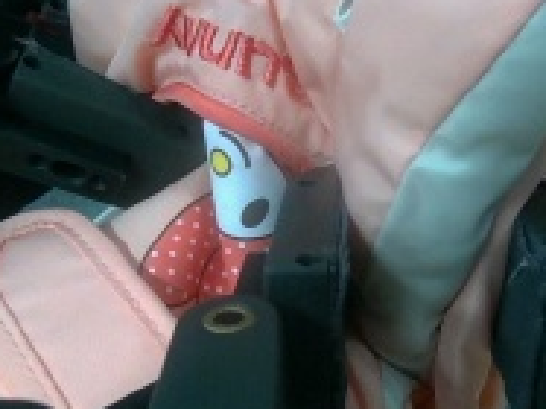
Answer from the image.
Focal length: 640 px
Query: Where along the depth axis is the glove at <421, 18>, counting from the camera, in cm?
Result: 7.9 centimetres
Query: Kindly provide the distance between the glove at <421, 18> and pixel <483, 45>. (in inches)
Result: 0.4 inches
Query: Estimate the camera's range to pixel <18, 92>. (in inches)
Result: 4.0 inches
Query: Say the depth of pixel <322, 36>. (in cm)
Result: 9.2 centimetres
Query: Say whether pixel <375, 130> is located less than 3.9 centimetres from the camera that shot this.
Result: No
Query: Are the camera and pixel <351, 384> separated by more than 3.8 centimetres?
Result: Yes
